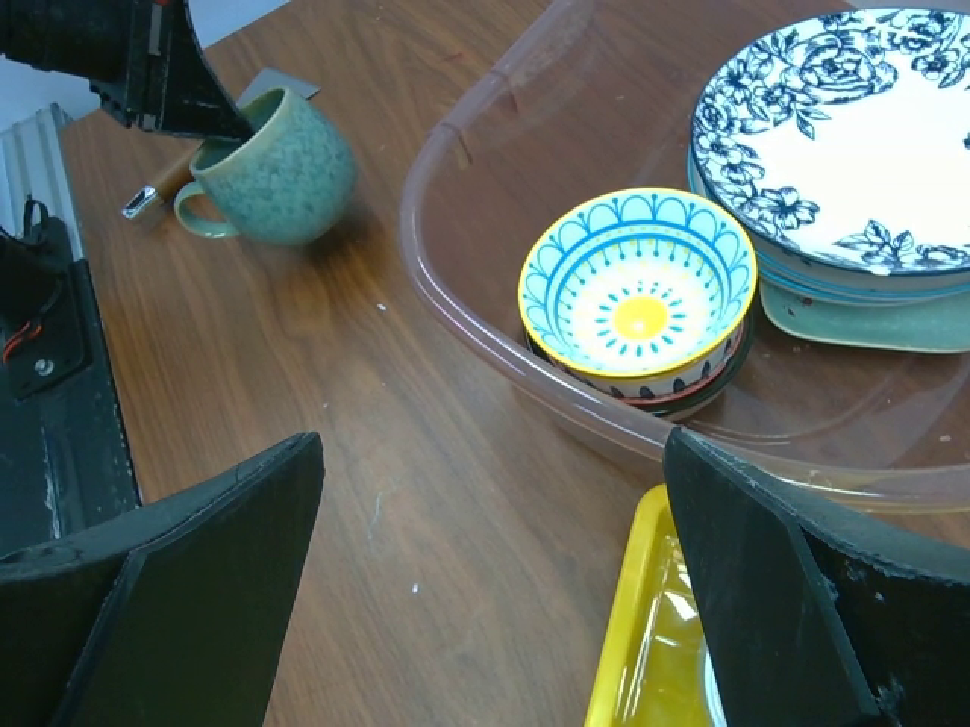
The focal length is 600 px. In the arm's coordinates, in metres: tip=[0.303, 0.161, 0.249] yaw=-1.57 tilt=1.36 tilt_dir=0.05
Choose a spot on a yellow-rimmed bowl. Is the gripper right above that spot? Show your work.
Yellow-rimmed bowl: pixel (638, 283)
Where the gripper would land: (573, 580)
Offset right in the picture ~ 0.054 m
Offset up in the picture ~ 0.160 m
Picture right, in the arm's axes = (cos(yaw), sin(yaw)) = (cos(-1.57), sin(-1.57)) = (0.001, -1.000)
Picture up, in the arm's axes = (-sin(yaw), cos(yaw)) = (1.000, 0.001)
Move = offset right * picture right + offset up * picture up = 0.054 * (0.001, -1.000) + 0.160 * (1.000, 0.001) = (0.160, -0.054) m
New position = tip + move = (0.303, 0.161) + (0.160, -0.054) = (0.463, 0.107) m
Distance to move = sqrt(0.160**2 + (-0.054)**2) = 0.169 m
Lined up (within 0.02 m)? 0.169 >= 0.02, so no
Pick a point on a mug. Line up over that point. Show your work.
Mug: pixel (281, 188)
Where the gripper would land: (573, 580)
Offset right in the picture ~ -0.185 m
Offset up in the picture ~ 0.257 m
Picture right, in the arm's axes = (cos(yaw), sin(yaw)) = (cos(-1.57), sin(-1.57)) = (0.001, -1.000)
Picture up, in the arm's axes = (-sin(yaw), cos(yaw)) = (1.000, 0.001)
Move = offset right * picture right + offset up * picture up = -0.185 * (0.001, -1.000) + 0.257 * (1.000, 0.001) = (0.257, 0.185) m
New position = tip + move = (0.303, 0.161) + (0.257, 0.185) = (0.560, 0.346) m
Distance to move = sqrt(0.257**2 + 0.185**2) = 0.317 m
Lined up before moving (within 0.02 m)? 0.317 >= 0.02, so no
